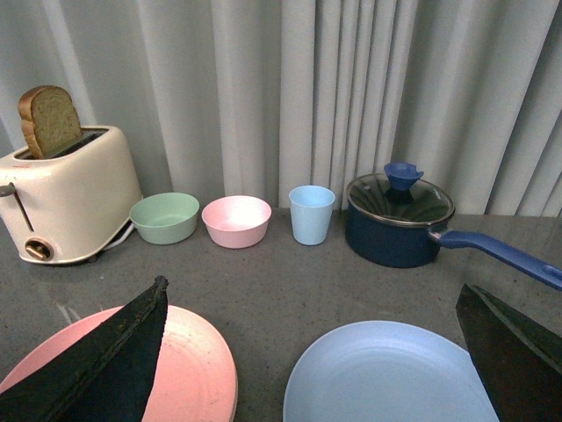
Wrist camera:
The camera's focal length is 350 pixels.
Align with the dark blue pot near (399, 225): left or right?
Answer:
right
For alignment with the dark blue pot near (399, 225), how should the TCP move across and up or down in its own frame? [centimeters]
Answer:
15.6 to the right; 18.9 down
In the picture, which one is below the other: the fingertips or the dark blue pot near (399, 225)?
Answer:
the fingertips
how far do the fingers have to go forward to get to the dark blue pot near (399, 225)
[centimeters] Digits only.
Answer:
34.3
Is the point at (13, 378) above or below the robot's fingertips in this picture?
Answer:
below
